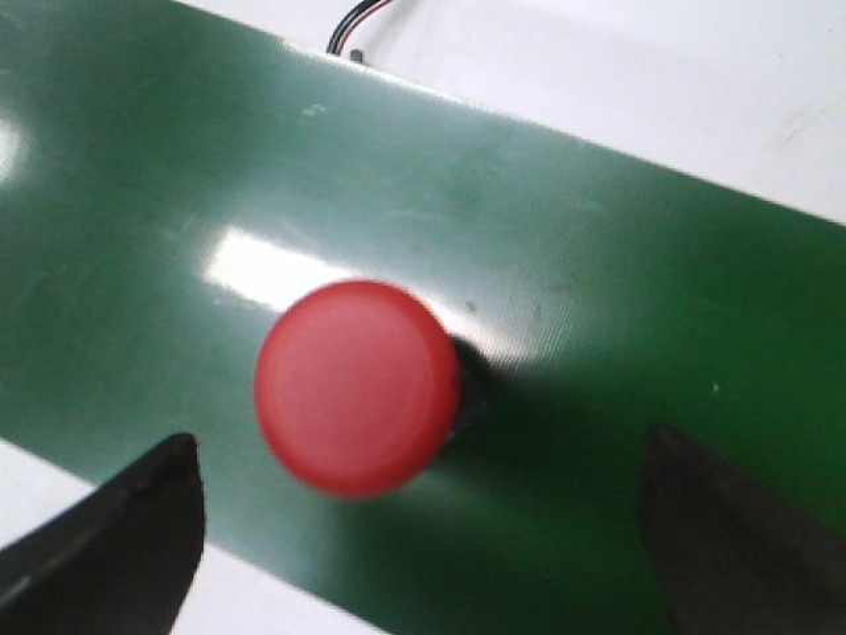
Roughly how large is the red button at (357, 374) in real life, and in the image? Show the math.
Physical span ~ 3.7 cm
Endpoints: (357, 282), (357, 495)
Span in the image = 495 - 282 = 213 px
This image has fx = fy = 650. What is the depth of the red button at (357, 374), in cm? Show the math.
Distance from the camera = focal length * physical span / span in the image = 650 * 3.7 / 213 = 11.3 cm
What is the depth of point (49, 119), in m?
0.216
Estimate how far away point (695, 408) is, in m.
0.179
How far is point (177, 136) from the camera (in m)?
0.209
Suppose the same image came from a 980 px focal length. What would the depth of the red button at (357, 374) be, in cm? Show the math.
Distance from the camera = focal length * physical span / span in the image = 980 * 3.7 / 213 = 17.0 cm
